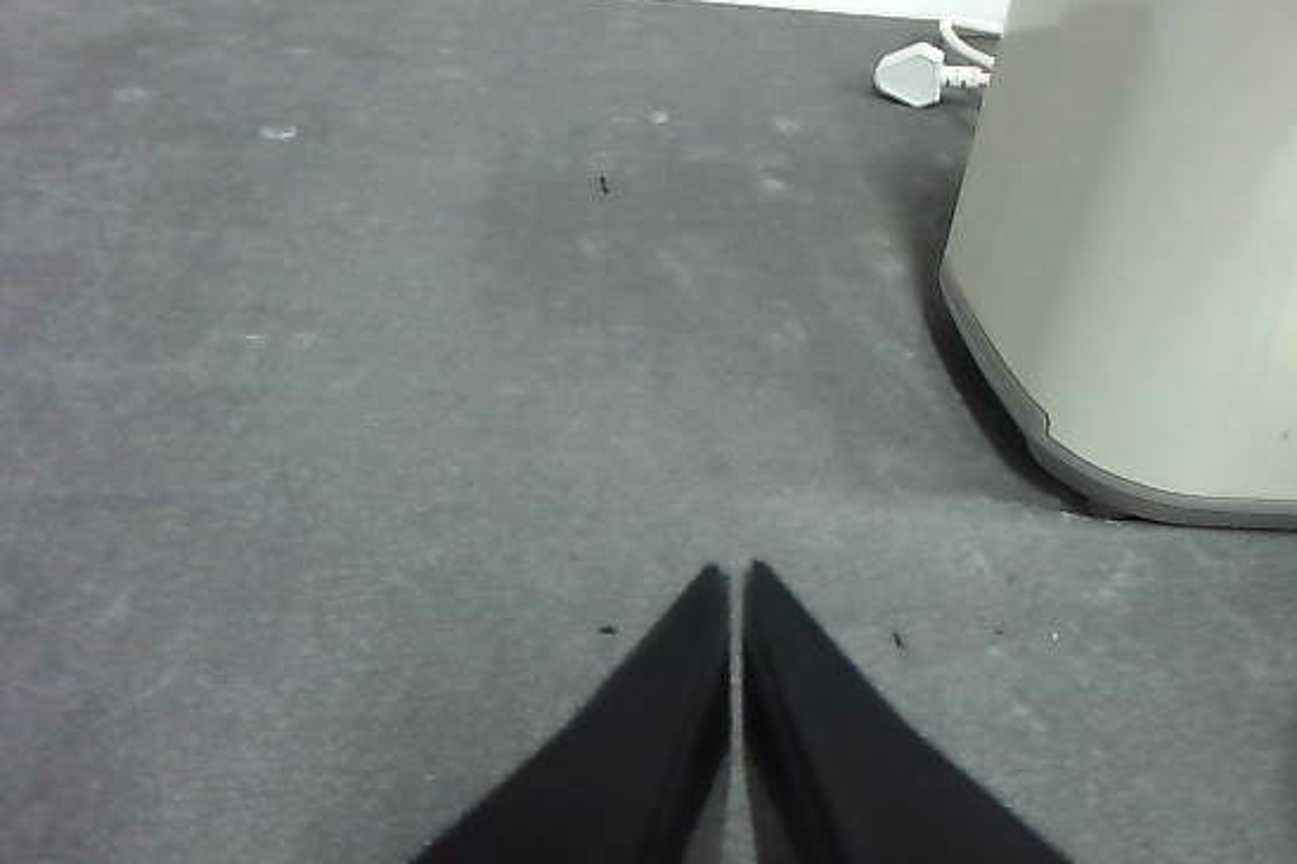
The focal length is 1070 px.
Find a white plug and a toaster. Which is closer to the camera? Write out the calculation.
White plug: pixel (912, 74), depth ~ 60.3 cm
Toaster: pixel (1210, 263), depth ~ 26.7 cm
Depths: 26.7 < 60.3
Closer to the camera: toaster
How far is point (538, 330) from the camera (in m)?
0.38
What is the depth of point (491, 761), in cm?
23.5
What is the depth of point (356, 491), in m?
0.30
